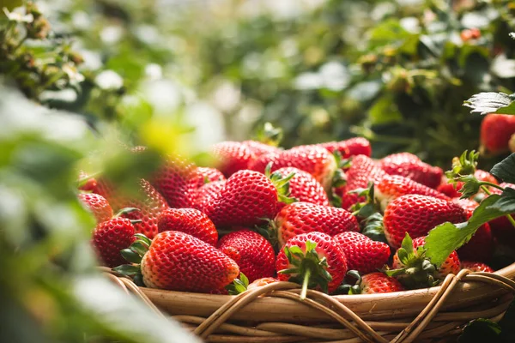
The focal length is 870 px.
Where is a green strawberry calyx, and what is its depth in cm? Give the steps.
Pixel: (307, 267)
Edge pixels: (292, 246), (325, 292)
Size in pixels = sqrt((325 - 292)^2 + (292 - 246)^2) = 57 px
Actual size ≈ 2.5 cm
Depth = focal length * actual size / size in pixels = 870 * 2.5 / 57 = 38.2 cm
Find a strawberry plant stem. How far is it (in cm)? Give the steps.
Pixel: (305, 284)
Edge pixels: (302, 299), (308, 268)
Size in pixels = sqrt((308 - 302)^2 + (299 - 268)^2) = 32 px
Actual size ≈ 1.3 cm
Depth = focal length * actual size / size in pixels = 870 * 1.3 / 32 = 35.3 cm
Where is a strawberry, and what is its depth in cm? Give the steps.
Pixel: (178, 263)
Edge pixels: (124, 255), (239, 271)
Size in pixels = sqrt((239 - 124)^2 + (271 - 255)^2) = 116 px
Actual size ≈ 5.0 cm
Depth = focal length * actual size / size in pixels = 870 * 5.0 / 116 = 37.5 cm
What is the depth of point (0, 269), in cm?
23.4
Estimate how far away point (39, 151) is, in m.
0.234
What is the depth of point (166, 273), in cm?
37.5
